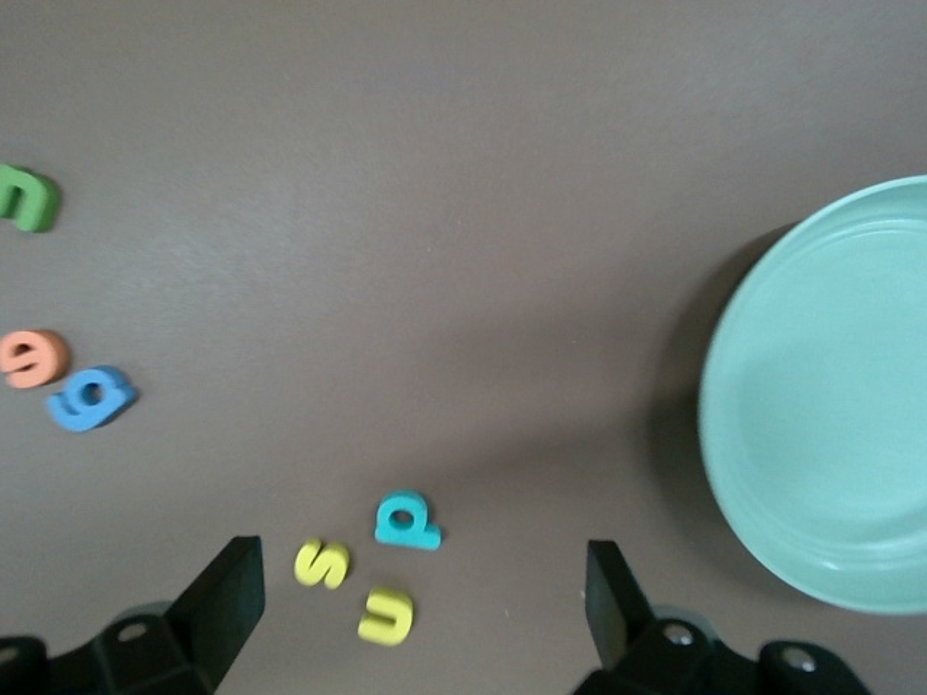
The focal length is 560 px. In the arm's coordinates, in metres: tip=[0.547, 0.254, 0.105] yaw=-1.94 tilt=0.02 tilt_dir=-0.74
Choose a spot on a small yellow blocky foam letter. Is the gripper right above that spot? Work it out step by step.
Small yellow blocky foam letter: at (384, 626)
Going straight down, the gripper lands at: (440, 452)
Offset right in the picture ≈ -0.028 m
Offset up in the picture ≈ -0.085 m
Picture right, in the arm's axes = (cos(yaw), sin(yaw)) = (cos(-1.94), sin(-1.94)) = (-0.361, -0.933)
Picture up, in the arm's axes = (-sin(yaw), cos(yaw)) = (0.933, -0.361)
Move = offset right × picture right + offset up × picture up = -0.028 × (-0.361, -0.933) + (-0.085) × (0.933, -0.361) = (-0.069, 0.057) m
Target = tip + move = (0.547, 0.254) + (-0.069, 0.057) = (0.478, 0.311) m
Length of the move = √((-0.069)² + 0.057²) = 0.089 m
Lined up (within 0.02 m)? 0.089 ≥ 0.02, so no
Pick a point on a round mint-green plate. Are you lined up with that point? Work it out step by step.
Round mint-green plate: at (813, 401)
Going straight down, the gripper lands at: (440, 452)
Offset right in the picture ≈ 0.180 m
Offset up in the picture ≈ 0.023 m
Picture right, in the arm's axes = (cos(yaw), sin(yaw)) = (cos(-1.94), sin(-1.94)) = (-0.361, -0.933)
Picture up, in the arm's axes = (-sin(yaw), cos(yaw)) = (0.933, -0.361)
Move = offset right × picture right + offset up × picture up = 0.180 × (-0.361, -0.933) + 0.023 × (0.933, -0.361) = (-0.044, -0.176) m
Target = tip + move = (0.547, 0.254) + (-0.044, -0.176) = (0.503, 0.078) m
Length of the move = √((-0.044)² + (-0.176)²) = 0.181 m
Lined up (within 0.02 m)? 0.181 ≥ 0.02, so no
